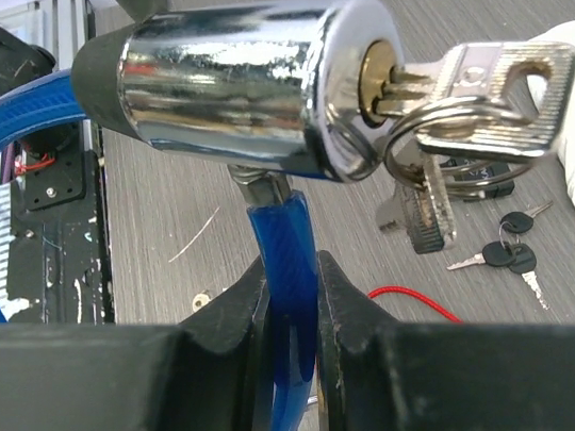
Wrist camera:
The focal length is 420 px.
**Question:** In three-dimensional space, how far apart are the surface at 408,266 and the surface at 340,152, in inches? No need to be exact. Digits only.
**Answer:** 14

**Question:** distance from camera to the surface at 122,159, in inches? No need to be exact. Digits only.
**Answer:** 20

**Question:** distance from the surface at 122,159 to the surface at 373,109, in inches? No need to be exact. Digits only.
**Answer:** 20

**Question:** Which is at less depth: the surface at 219,139 or the surface at 408,266?
**Answer:** surface at 219,139

